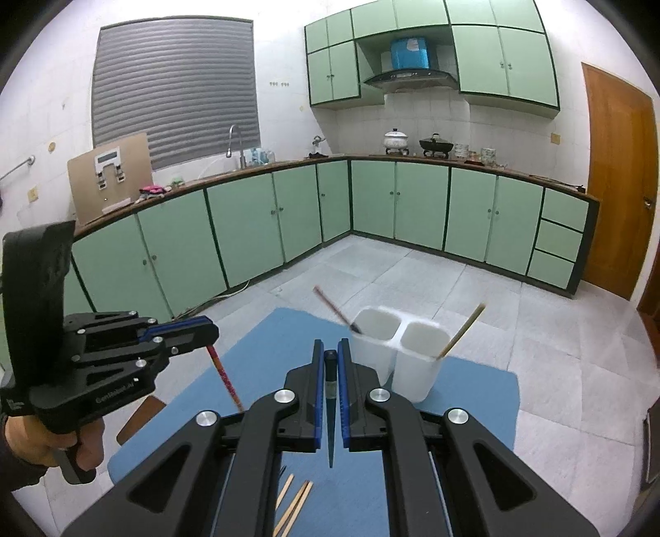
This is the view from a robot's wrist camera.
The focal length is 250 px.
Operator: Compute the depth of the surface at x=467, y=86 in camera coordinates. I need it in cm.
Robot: 123 centimeters
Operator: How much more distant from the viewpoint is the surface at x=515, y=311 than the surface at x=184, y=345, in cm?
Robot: 113 centimeters
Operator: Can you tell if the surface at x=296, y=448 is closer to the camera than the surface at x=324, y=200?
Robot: yes
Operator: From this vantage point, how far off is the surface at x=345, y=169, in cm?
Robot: 215 centimeters
